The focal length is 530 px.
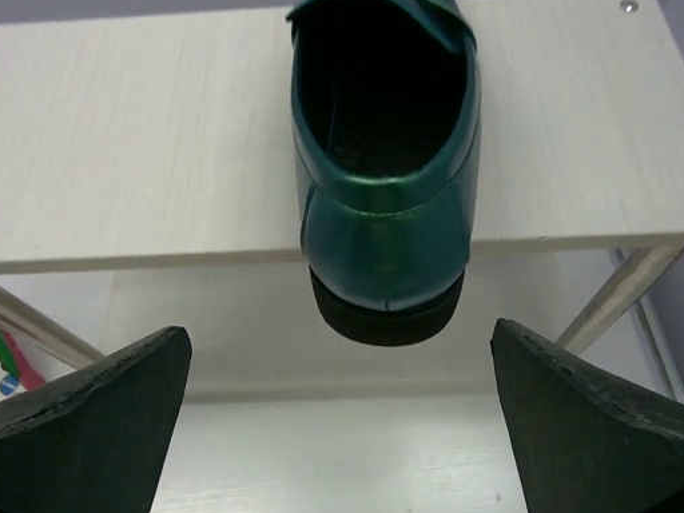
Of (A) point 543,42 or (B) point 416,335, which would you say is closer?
(B) point 416,335

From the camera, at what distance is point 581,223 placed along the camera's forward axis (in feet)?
0.895

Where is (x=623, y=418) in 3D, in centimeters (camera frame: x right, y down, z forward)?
(4.3, 2.5, 7.8)

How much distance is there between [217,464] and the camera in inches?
22.15

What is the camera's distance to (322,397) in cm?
59.0

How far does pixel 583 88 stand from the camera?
31.4cm

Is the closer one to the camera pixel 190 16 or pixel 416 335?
pixel 416 335

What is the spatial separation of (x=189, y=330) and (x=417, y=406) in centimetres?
26.2

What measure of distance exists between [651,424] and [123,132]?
12.97 inches

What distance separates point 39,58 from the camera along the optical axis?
1.225 feet

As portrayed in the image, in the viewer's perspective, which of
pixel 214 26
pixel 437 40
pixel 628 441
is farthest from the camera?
pixel 214 26

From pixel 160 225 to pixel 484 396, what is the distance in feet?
1.373

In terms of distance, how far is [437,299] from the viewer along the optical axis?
22.5cm

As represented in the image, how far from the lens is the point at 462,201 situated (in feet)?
0.659

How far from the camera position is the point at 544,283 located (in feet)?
1.868

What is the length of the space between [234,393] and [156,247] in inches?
13.86

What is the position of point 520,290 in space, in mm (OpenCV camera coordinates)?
(194, 37, 567)

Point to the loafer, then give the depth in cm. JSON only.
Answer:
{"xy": [382, 143], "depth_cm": 27.2}
